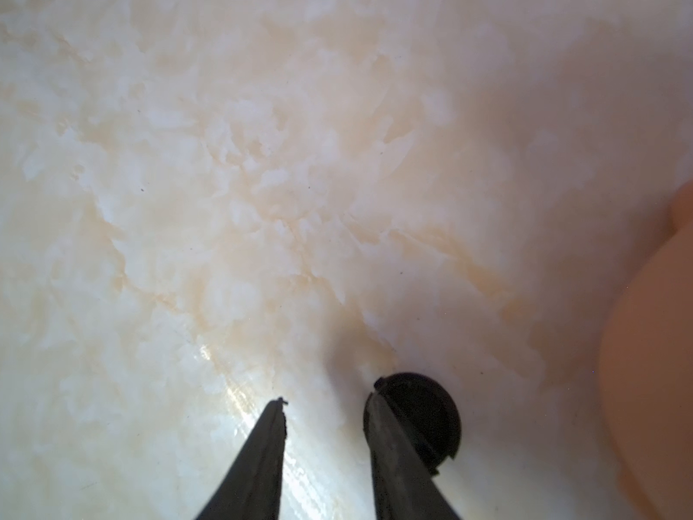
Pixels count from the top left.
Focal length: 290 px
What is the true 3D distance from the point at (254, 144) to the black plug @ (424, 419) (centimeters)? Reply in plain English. A straight line from the point at (254, 144) to the black plug @ (424, 419) would be 13.4 cm long.
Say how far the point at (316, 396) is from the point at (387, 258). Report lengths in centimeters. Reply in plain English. The vector from the point at (316, 396) to the point at (387, 258) has a length of 6.2 cm.
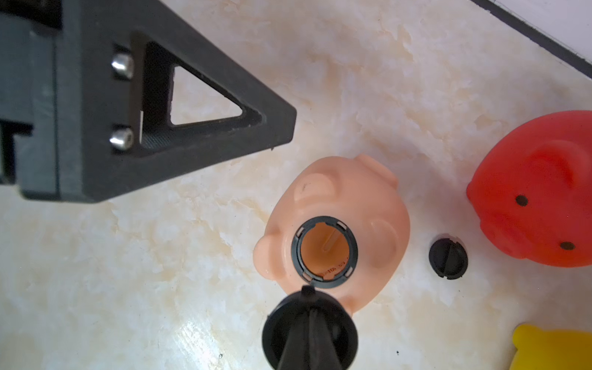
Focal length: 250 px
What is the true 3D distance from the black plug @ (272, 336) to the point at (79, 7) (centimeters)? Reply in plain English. A straight line from the black plug @ (272, 336) to the point at (79, 7) would be 11.1 cm long.
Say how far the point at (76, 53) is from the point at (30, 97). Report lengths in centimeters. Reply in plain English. The vector from the point at (76, 53) to the point at (30, 97) has a length of 1.7 cm.
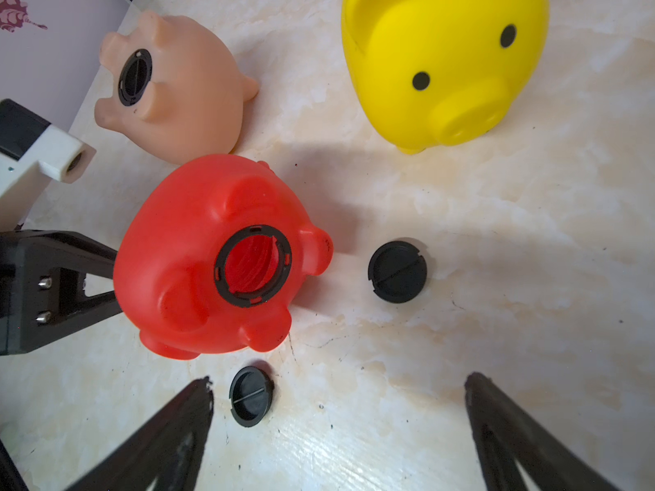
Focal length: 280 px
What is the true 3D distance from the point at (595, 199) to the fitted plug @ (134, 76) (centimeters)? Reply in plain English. A straight line from the point at (595, 199) to the fitted plug @ (134, 76) would be 32.7 cm long.
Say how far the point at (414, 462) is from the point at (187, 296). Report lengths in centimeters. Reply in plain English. The vector from the point at (414, 462) to the point at (187, 296) has a length of 14.4 cm.
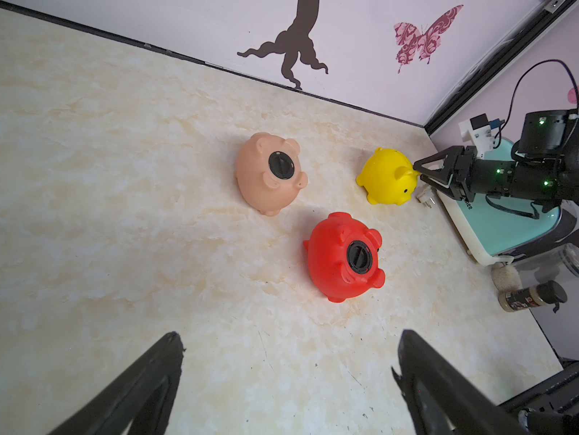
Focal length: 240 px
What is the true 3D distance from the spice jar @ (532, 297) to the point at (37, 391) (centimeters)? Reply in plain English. A straight line from the spice jar @ (532, 297) to the point at (37, 391) would be 79.2 cm long.
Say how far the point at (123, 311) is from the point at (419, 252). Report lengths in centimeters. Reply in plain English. The vector from the point at (123, 311) to the point at (419, 252) has a length of 53.6 cm.
